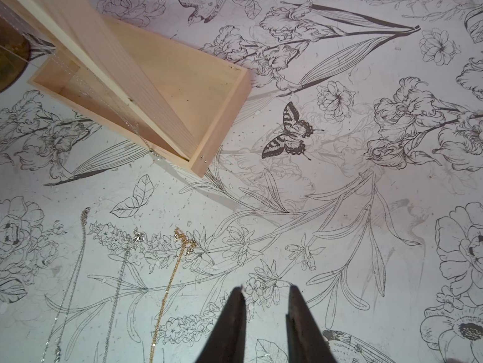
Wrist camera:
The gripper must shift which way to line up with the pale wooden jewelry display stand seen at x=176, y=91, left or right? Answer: left
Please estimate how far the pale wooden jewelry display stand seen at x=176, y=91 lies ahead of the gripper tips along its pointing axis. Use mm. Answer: 293 mm
